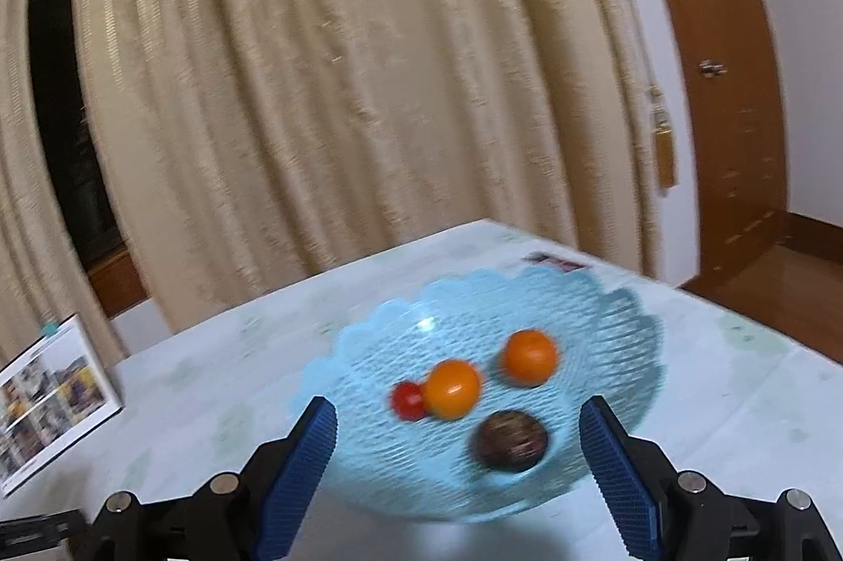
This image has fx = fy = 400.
1. Would you say the orange fruit at [449, 391] is wider than 6 cm? True or false?
False.
2. How should the dark fruit at [511, 441] be displaced, using the camera's left/right, up/down and forward/back directions, so that it sits where the orange fruit at [449, 391] is?
3.2 cm to the left / 1.8 cm up / 3.9 cm forward.
3. Is the dark fruit at [511, 441] too wide to fit between gripper fingers opened all the way to 2 cm? True or false?
True.
